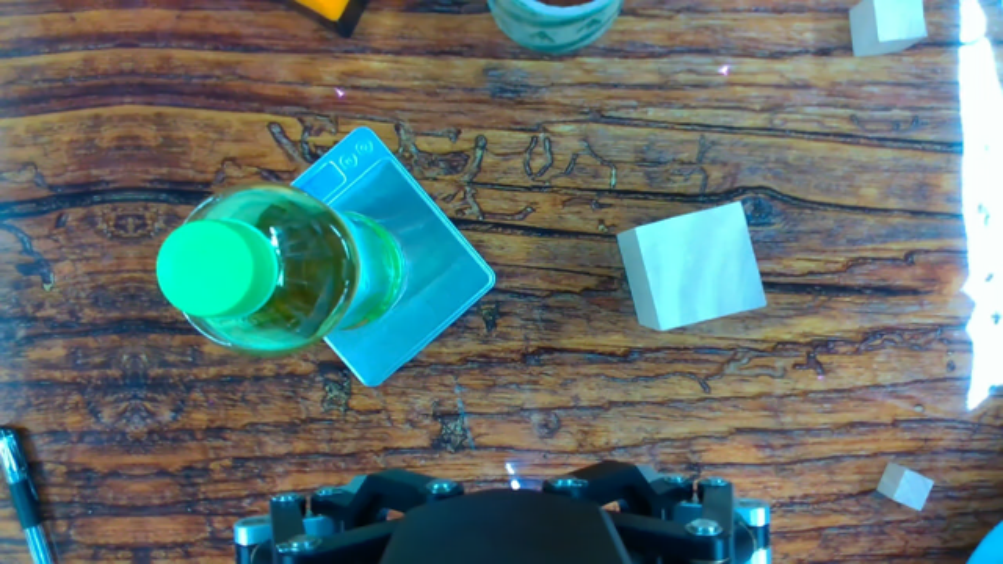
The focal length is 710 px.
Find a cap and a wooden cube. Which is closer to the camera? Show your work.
Cap: at (217, 259), depth ~ 21.3 cm
Wooden cube: at (906, 486), depth ~ 42.9 cm
Depths: 21.3 < 42.9
Closer: cap
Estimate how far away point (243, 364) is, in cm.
43.8
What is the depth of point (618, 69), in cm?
44.0
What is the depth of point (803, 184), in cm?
44.2
